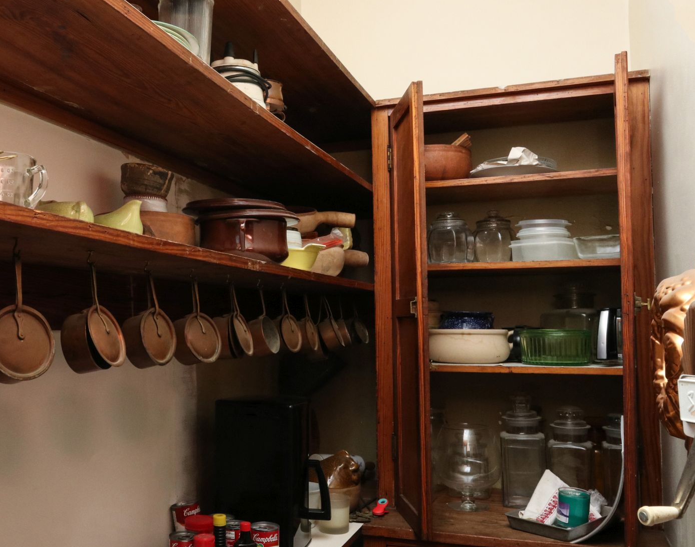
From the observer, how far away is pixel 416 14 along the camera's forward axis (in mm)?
2485

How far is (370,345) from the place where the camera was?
2.47 m

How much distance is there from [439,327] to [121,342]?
4.23 feet

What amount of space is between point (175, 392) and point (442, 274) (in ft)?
3.42

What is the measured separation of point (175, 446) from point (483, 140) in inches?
60.6

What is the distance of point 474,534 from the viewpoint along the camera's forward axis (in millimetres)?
1805

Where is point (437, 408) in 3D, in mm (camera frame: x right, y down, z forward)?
(331, 496, 2287)

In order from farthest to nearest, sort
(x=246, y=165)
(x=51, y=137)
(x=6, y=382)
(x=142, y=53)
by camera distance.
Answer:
(x=246, y=165) > (x=51, y=137) > (x=142, y=53) > (x=6, y=382)

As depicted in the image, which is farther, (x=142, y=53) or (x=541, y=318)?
(x=541, y=318)

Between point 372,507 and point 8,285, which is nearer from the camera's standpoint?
point 8,285

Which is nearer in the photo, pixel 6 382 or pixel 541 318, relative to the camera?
pixel 6 382

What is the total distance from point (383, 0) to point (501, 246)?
3.83 feet

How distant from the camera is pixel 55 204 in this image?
968 millimetres

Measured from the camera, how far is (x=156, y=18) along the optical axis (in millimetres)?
1522

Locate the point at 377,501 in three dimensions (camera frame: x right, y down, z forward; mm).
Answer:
(99, 748, 2048)

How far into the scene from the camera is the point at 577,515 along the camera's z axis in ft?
5.82

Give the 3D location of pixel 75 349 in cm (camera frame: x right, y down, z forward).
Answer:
(-46, 13, 105)

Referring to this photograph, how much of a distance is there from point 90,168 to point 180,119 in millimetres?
225

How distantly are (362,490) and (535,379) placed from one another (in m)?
0.74

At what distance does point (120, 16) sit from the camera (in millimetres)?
928

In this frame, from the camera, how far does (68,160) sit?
1301 millimetres

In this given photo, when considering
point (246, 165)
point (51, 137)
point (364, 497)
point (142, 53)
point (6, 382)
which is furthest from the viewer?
point (364, 497)

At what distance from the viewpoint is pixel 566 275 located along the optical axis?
2238 mm
